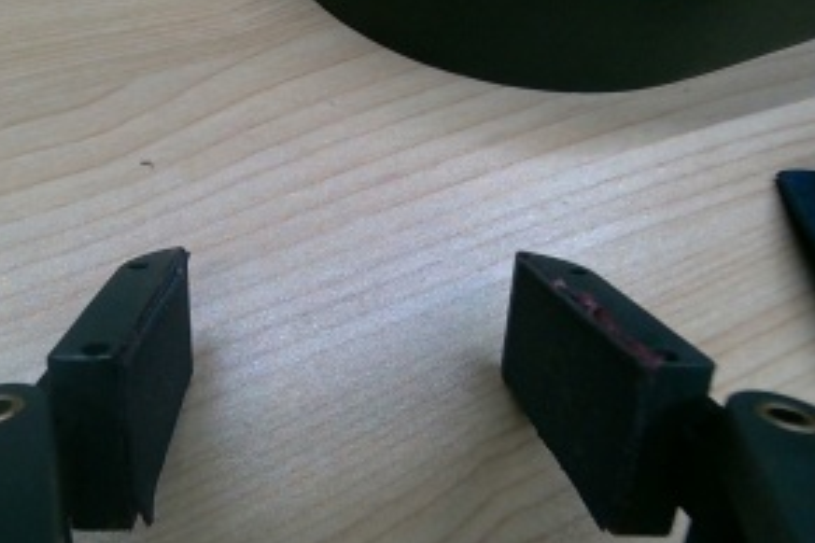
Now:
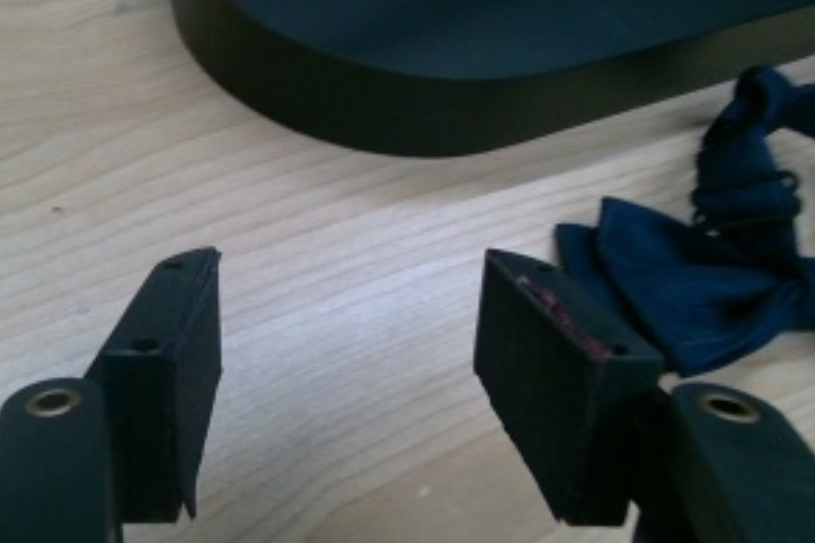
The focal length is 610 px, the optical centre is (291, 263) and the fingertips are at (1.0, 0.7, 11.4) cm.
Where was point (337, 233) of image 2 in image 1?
[488, 188]
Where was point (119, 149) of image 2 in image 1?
[216, 91]
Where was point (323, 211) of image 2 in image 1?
[468, 160]
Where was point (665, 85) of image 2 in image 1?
out of view
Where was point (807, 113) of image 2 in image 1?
out of view
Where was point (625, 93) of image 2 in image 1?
out of view
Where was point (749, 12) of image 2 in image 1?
out of view
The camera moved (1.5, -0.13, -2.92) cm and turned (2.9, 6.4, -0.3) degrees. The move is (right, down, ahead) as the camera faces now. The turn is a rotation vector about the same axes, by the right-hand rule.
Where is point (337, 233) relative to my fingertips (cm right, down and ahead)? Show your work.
Same point in image 1: (488, 188)
Lens distortion: small
With the camera's turn undone = (488, 188) rotated by (-2.9, -6.4, 0.3) degrees = (415, 222)
Shift in x = 415 − 337 = 78 px
Pixels from centre = 415 − 291 = 124 px
Depth = (focal length × move right − pixels from centre × move ahead) / shift = (610 × 1.5 − 124 × (-2.92)) / 78 = (915 − (-362.08)) / 78 = 1277.08 / 78 = 16.4 cm
Right of the camera = (x − centre x) × depth / focal length = (337 − 291) × 16.4 / 610 = 1.2 cm
Down from the camera = (y − centre y) × depth / focal length = (233 − 263) × 16.4 / 610 = -0.8 cm
Offset = (right, down, depth) − fingertips = (1.2, -0.8, 16.4) − (1.0, 0.7, 11.4) = (0.2, -1.5, 5.0) cm
Is that point where the fingertips would close? no
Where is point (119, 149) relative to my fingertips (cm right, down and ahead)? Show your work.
Same point in image 1: (216, 91)
Lens distortion: small
With the camera's turn undone = (216, 91) rotated by (-2.9, -6.4, 0.3) degrees = (148, 120)
Shift in x = 148 − 119 = 29 px
Pixels from centre = 148 − 291 = -143 px
Depth = (focal length × move right − pixels from centre × move ahead) / shift = (610 × 1.5 − (-143) × (-2.92)) / 29 = (915 − 417.56) / 29 = 497.44 / 29 = 17.2 cm
Right of the camera = (x − centre x) × depth / focal length = (119 − 291) × 17.2 / 610 = -4.8 cm
Down from the camera = (y − centre y) × depth / focal length = (149 − 263) × 17.2 / 610 = -3.2 cm
Offset = (right, down, depth) − fingertips = (-4.8, -3.2, 17.2) − (1.0, 0.7, 11.4) = (-5.8, -3.9, 5.8) cm
Is that point where the fingertips would close? no
